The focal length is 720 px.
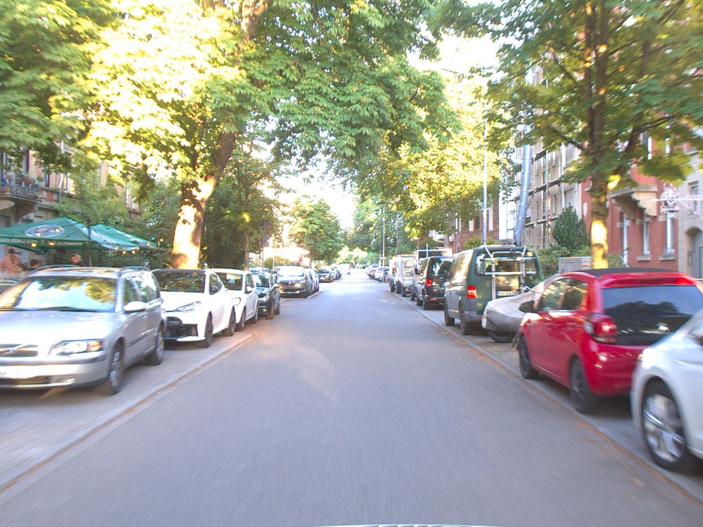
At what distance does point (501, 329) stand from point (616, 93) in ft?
16.3

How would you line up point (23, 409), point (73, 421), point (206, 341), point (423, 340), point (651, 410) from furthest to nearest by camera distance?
point (423, 340) → point (206, 341) → point (23, 409) → point (73, 421) → point (651, 410)

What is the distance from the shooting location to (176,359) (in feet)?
39.3

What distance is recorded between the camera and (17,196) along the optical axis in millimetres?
29707

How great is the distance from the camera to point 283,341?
15.1m

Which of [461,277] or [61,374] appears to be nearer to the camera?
[61,374]

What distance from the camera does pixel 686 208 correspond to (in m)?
25.7

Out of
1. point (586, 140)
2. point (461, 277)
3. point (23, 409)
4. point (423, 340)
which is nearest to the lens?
point (23, 409)

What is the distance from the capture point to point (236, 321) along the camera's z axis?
16.9 meters

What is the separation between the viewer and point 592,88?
1404 cm

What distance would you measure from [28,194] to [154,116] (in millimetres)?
18863

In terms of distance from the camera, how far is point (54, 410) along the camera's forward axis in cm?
773

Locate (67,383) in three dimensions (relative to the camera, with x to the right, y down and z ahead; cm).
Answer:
(-304, 122, 781)

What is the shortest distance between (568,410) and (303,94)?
40.5 ft

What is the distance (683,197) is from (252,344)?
1688 cm

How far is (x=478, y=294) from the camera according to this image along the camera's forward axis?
52.2ft

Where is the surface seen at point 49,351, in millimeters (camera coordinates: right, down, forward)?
(-3199, 896, 7757)

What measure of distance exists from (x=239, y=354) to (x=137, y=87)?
5.59 meters

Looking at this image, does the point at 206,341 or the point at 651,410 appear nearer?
the point at 651,410

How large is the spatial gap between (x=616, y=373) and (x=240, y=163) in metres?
25.5

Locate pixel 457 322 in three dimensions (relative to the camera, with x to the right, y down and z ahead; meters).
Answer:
(3.00, 1.60, 20.18)

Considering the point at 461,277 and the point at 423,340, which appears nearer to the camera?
the point at 423,340

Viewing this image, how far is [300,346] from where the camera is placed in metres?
14.0
